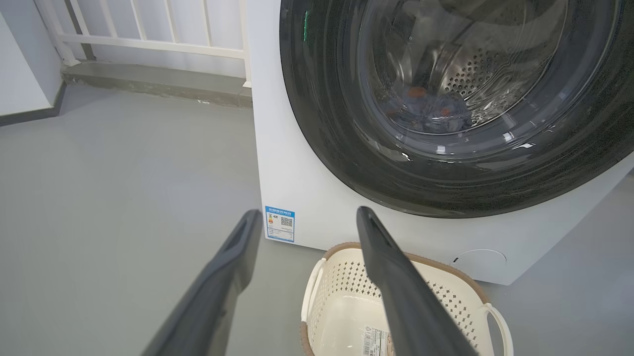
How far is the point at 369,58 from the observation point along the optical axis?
1.049ft

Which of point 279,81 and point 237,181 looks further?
point 237,181

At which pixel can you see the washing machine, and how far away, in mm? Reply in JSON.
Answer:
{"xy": [296, 198], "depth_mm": 475}

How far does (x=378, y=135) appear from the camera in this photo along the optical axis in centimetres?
36.0

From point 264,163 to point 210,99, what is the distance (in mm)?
808

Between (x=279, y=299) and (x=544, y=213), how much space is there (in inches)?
19.62

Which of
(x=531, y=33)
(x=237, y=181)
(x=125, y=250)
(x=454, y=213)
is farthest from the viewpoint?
(x=237, y=181)

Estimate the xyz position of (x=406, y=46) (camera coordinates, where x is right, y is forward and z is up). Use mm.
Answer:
(120, 314, 167)

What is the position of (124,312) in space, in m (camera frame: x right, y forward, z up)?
(-0.362, 0.440, -0.266)

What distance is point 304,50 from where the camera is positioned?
0.285 metres

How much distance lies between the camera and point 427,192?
1.191 ft

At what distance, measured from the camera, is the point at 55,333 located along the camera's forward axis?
1.304ft

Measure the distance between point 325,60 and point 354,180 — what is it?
0.178 metres

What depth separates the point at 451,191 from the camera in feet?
1.163

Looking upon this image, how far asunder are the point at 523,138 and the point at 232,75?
1.095 meters

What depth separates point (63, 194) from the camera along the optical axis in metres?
0.648

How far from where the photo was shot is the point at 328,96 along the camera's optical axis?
322 millimetres

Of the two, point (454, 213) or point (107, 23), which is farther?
point (107, 23)
